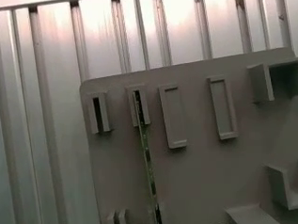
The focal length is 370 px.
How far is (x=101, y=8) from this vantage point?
0.355 metres

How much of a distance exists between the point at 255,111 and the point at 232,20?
91 mm

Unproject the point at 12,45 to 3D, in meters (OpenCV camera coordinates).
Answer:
(-0.130, -0.063, 0.354)

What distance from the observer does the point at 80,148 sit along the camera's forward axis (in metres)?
0.353

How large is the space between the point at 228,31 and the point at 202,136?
0.340 feet

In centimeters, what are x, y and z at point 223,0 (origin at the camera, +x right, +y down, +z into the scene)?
(7.2, -10.8, 35.7)

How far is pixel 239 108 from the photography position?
0.349 m

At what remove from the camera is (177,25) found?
356mm

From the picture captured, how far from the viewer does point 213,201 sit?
0.350m

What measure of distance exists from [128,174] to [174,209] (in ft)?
0.176

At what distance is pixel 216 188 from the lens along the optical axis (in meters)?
0.349

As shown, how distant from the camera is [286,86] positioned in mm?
349

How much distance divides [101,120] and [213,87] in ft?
0.346

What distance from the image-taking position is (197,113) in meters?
0.348

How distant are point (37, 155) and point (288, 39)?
266 millimetres

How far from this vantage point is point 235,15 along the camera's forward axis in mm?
357

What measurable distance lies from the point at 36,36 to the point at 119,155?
0.460 ft

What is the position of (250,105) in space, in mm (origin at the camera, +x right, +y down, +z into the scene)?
(96, -7, 350)
